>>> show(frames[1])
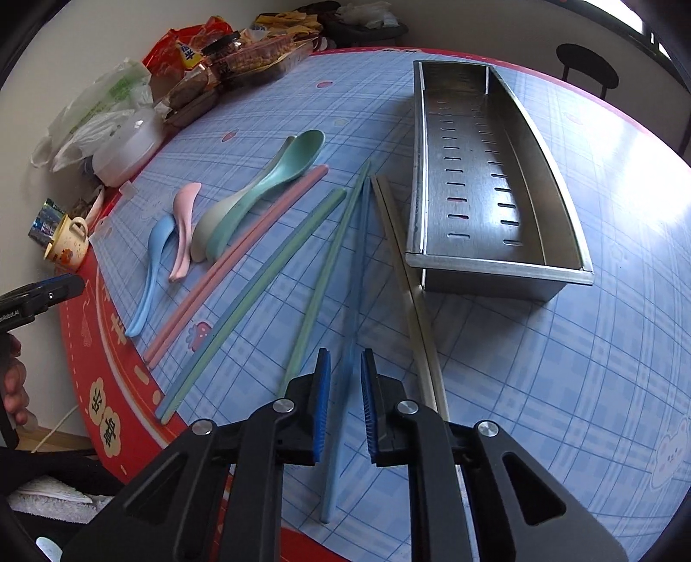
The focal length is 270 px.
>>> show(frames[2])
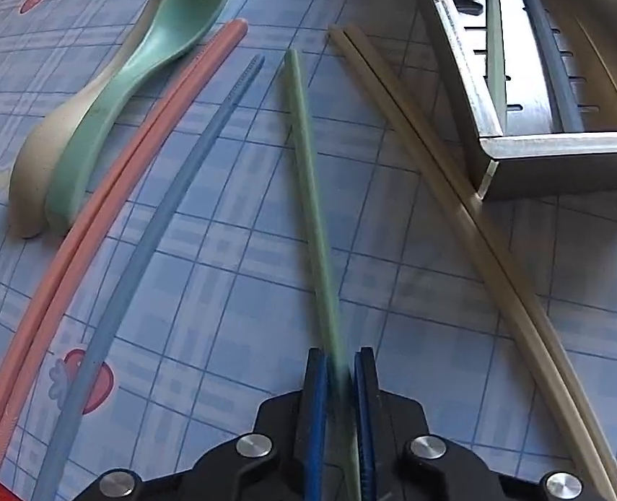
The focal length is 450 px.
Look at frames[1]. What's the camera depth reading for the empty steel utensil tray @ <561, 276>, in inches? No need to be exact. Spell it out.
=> Four inches
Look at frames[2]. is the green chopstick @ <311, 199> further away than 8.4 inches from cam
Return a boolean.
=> False
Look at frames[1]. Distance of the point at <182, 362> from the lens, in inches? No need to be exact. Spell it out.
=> Seven inches
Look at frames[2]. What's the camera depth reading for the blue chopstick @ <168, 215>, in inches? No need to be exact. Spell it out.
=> Six inches
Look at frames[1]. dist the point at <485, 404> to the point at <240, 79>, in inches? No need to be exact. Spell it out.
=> Twenty-four inches
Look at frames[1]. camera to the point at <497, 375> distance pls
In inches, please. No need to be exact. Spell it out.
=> Five inches
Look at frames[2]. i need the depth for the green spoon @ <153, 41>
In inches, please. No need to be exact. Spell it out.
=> Seven inches
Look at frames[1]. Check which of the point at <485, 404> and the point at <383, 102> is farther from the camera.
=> The point at <383, 102>
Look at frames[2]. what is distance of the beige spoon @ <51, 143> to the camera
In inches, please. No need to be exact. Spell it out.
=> Six inches
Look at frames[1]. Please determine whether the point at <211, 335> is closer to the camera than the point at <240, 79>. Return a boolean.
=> True
